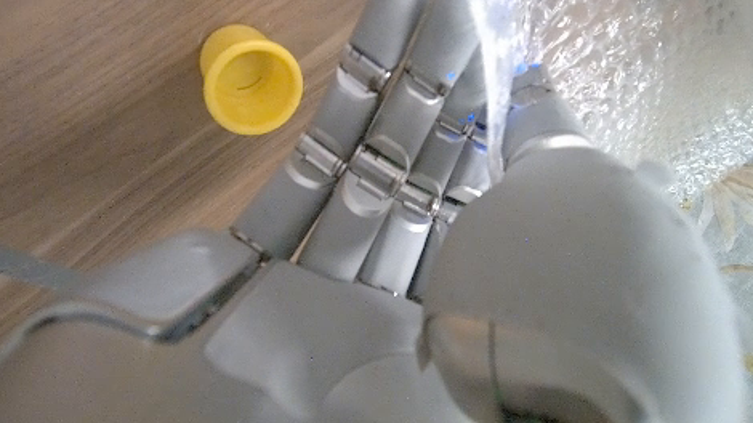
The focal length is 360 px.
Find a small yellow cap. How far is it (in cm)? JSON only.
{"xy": [250, 69], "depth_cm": 22.7}
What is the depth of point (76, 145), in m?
0.20
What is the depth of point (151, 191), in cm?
24.8
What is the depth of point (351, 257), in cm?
9.7
